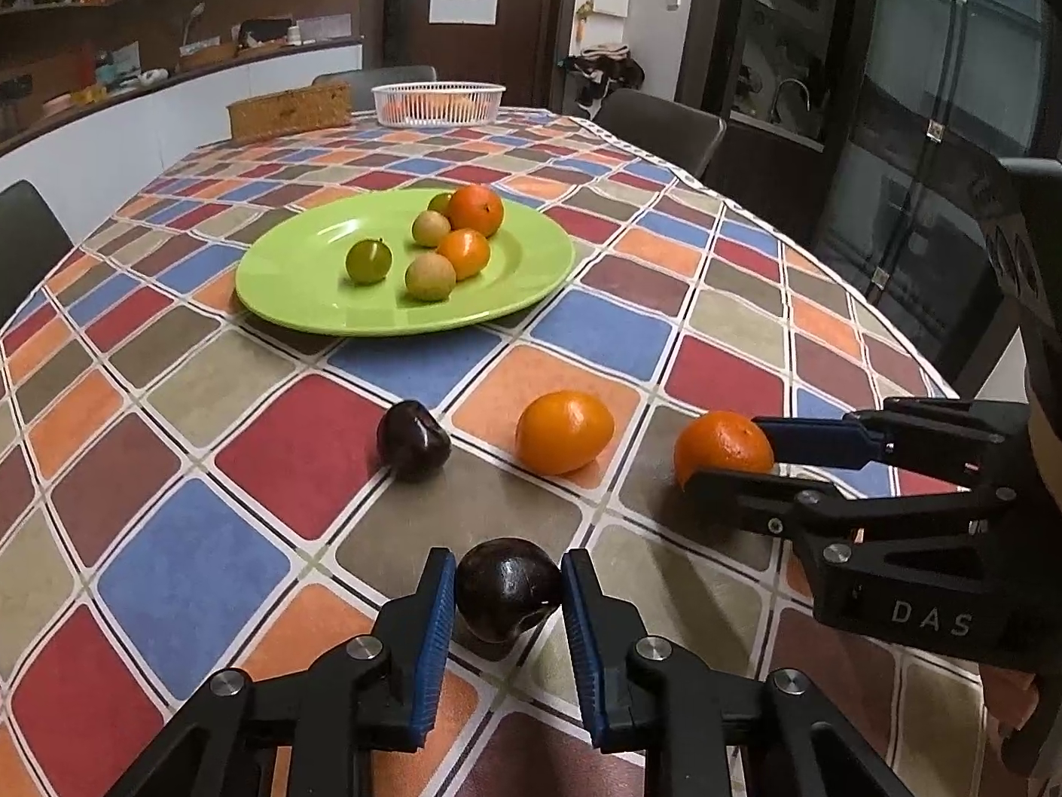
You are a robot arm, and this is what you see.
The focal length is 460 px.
Question: What does the dark fruit at (x=506, y=583) measure across?
Answer: Roughly 28 mm.

Question: Between the green plate at (x=293, y=280) and the white basket at (x=406, y=103), which is nearer the lens?
Answer: The closer one is the green plate.

Question: how far away is the dark fruit at (x=506, y=583) from the camera in this shot
Answer: I'd estimate 111 mm.

